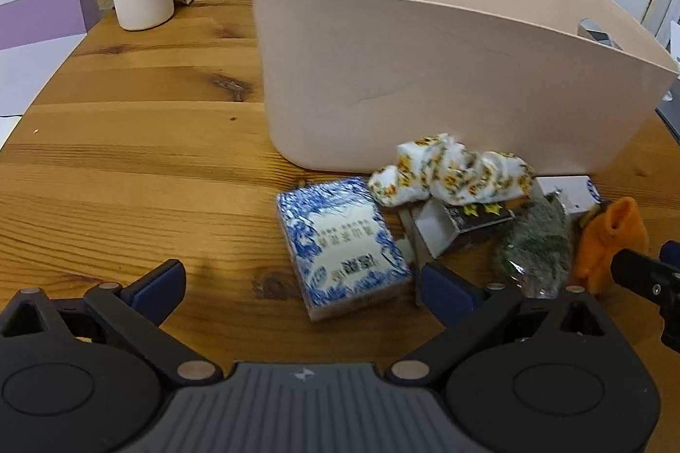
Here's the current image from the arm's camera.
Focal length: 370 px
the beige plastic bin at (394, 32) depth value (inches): 5.1
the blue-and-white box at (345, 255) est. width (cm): 4.7
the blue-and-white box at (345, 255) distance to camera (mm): 159
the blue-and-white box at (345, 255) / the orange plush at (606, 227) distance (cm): 15.2
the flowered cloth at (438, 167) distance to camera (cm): 15.0
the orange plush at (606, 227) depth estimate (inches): 5.9
